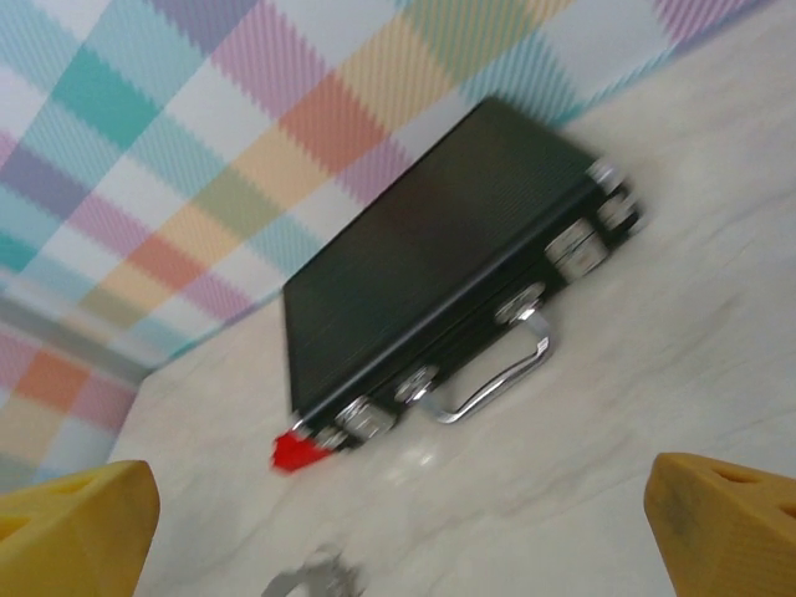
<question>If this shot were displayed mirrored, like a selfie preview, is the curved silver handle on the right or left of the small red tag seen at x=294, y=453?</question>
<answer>left</answer>
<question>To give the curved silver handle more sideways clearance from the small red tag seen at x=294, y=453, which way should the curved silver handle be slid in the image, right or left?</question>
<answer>right</answer>
